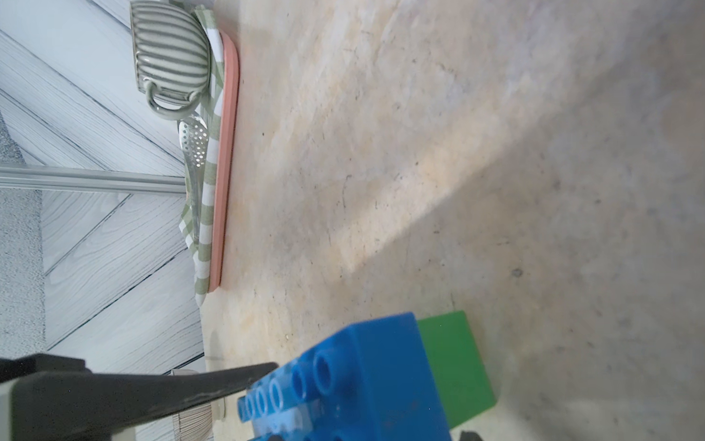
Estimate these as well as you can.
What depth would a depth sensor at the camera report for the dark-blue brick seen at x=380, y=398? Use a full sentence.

The range from the camera to the dark-blue brick seen at x=380, y=398 is 66 mm.

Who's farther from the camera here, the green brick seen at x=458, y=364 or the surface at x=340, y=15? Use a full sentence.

Seen from the camera, of the green brick seen at x=458, y=364 and the surface at x=340, y=15 the further one is the surface at x=340, y=15.

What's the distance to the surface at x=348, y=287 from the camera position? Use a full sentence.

The distance from the camera to the surface at x=348, y=287 is 175 mm.

